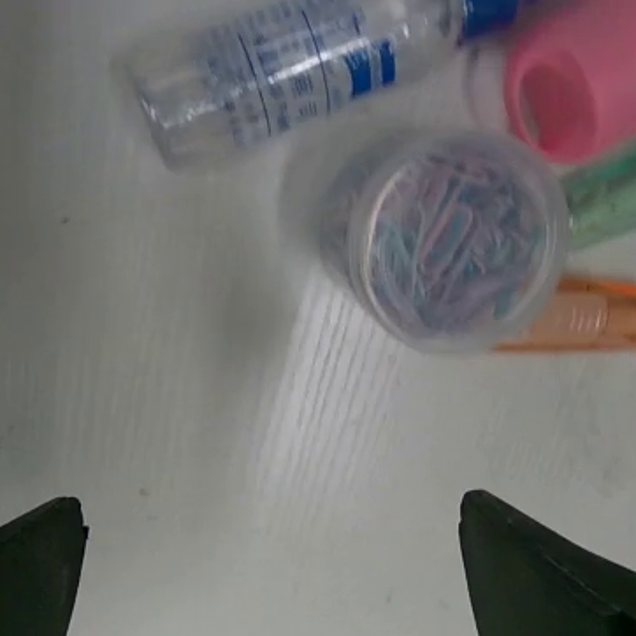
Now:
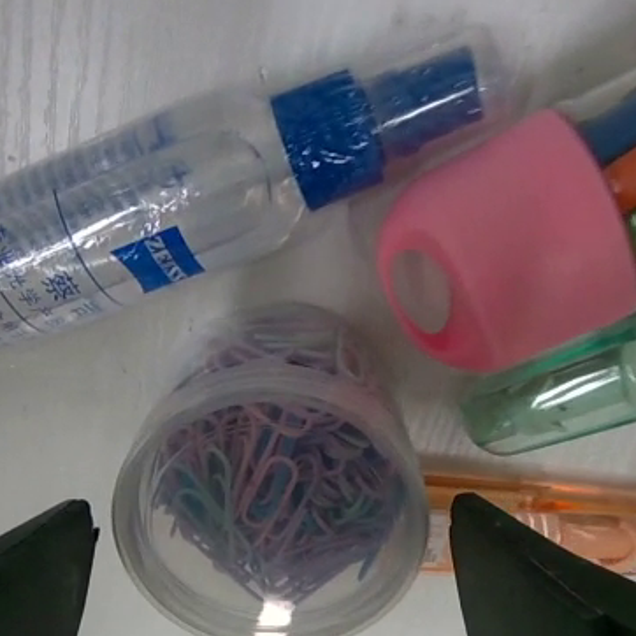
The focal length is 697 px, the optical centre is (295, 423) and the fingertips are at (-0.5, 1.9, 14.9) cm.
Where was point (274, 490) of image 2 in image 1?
[450, 237]
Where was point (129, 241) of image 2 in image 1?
[356, 47]
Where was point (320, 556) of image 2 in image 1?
[475, 294]
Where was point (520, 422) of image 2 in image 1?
[585, 220]
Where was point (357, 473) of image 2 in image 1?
[510, 223]
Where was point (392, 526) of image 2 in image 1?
[528, 266]
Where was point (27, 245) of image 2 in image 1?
[280, 49]
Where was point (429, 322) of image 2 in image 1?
[540, 129]
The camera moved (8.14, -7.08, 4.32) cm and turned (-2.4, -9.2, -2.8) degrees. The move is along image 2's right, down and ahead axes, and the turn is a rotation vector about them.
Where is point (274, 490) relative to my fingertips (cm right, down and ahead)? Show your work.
In image 1: (450, 237)
Lens distortion: small
With the camera's turn undone = (450, 237) rotated by (2.4, 9.2, 2.8) degrees = (586, 206)
Shift in x = 586 - 274 = 312 px
Pixels from centre = 586 - 295 = 291 px
Depth = (focal length * move right - pixels from centre * move ahead) / shift = (697 * 8.14 - 291 * 4.32) / 312 = (5673.58 - 1257.12) / 312 = 4416.46 / 312 = 14.2 cm
Right of the camera = (x - centre x) * depth / focal length = (274 - 295) * 14.2 / 697 = -0.4 cm
Down from the camera = (y - centre y) * depth / focal length = (490 - 423) * 14.2 / 697 = 1.4 cm
From the fingertips = (right, down, depth) - fingertips = (-0.4, 1.4, 14.2) - (-0.5, 1.9, 14.9) = (0.1, -0.5, -0.7) cm
Between the fingers? yes
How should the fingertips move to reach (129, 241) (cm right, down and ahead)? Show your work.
In image 1: (356, 47)
Lens distortion: small
With the camera's turn undone = (356, 47) rotated by (2.4, 9.2, 2.8) degrees = (495, 3)
Shift in x = 495 - 129 = 366 px
Pixels from centre = 495 - 295 = 200 px
Depth = (focal length * move right - pixels from centre * move ahead) / shift = (697 * 8.14 - 200 * 4.32) / 366 = (5673.58 - 864) / 366 = 4809.58 / 366 = 13.1 cm
Right of the camera = (x - centre x) * depth / focal length = (129 - 295) * 13.1 / 697 = -3.1 cm
Down from the camera = (y - centre y) * depth / focal length = (241 - 423) * 13.1 / 697 = -3.4 cm
From the fingertips = (right, down, depth) - fingertips = (-3.1, -3.4, 13.1) - (-0.5, 1.9, 14.9) = (-2.6, -5.3, -1.8) cm
Between the fingers? no
